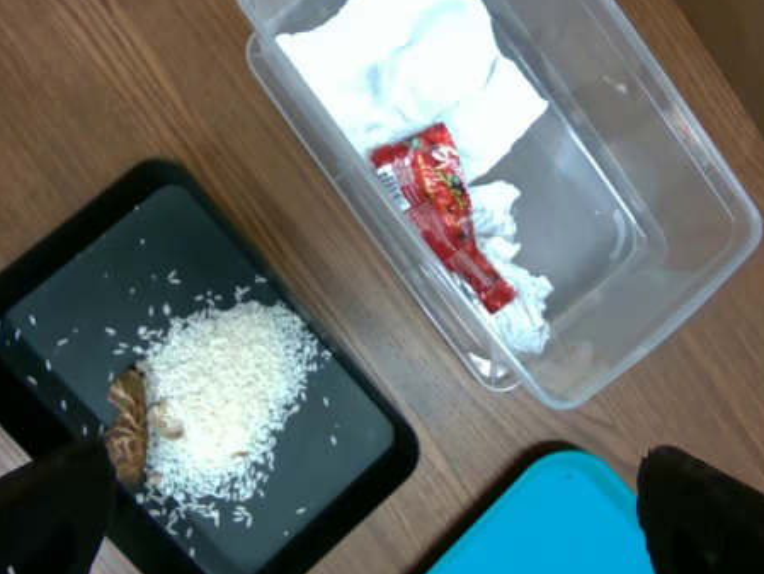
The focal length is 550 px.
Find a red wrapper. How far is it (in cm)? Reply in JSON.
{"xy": [441, 212], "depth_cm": 37.3}
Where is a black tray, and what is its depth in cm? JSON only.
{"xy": [39, 332], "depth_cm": 37.1}
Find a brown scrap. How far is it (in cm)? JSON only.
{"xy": [133, 424], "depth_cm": 35.9}
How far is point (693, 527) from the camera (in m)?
0.080
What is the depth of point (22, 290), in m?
0.369
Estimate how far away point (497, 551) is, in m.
0.419
